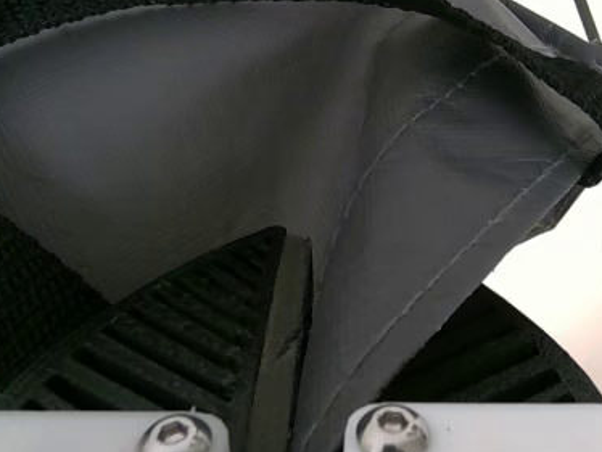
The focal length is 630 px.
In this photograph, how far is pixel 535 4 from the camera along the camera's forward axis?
1.728 ft

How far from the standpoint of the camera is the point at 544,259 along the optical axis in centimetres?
45.7

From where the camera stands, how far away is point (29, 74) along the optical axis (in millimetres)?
207

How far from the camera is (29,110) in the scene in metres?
0.207

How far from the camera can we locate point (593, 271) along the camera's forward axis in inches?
18.64

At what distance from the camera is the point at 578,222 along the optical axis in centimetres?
48.0

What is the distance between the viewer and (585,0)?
557 millimetres

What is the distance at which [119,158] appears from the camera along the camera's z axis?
0.215 meters

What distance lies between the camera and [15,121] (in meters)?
0.204
